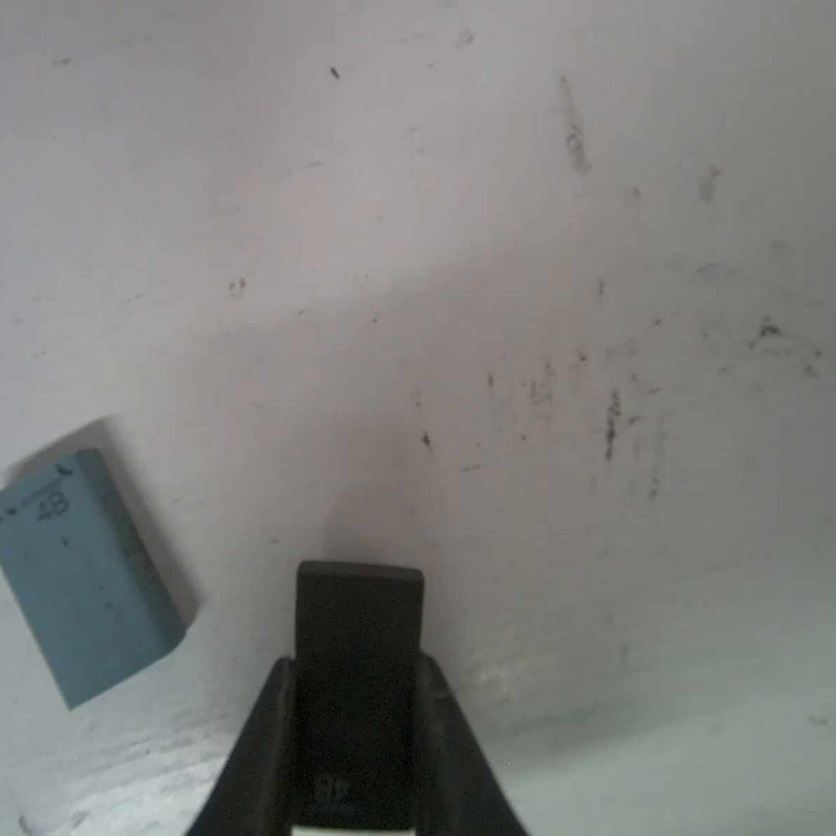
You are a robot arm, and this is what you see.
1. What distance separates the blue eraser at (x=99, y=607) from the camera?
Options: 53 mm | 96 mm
96 mm
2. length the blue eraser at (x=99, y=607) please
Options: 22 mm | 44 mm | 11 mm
44 mm
